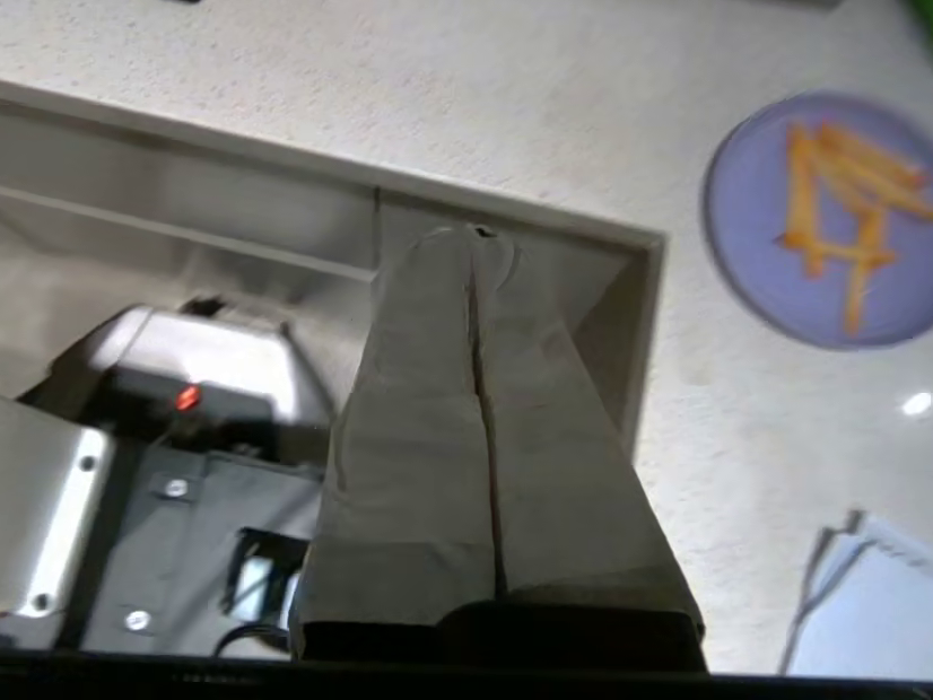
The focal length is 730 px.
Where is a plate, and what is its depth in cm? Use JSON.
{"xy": [839, 220], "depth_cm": 55.4}
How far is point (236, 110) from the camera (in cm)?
55.8
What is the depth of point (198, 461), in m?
0.521
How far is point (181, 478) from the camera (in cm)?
51.6
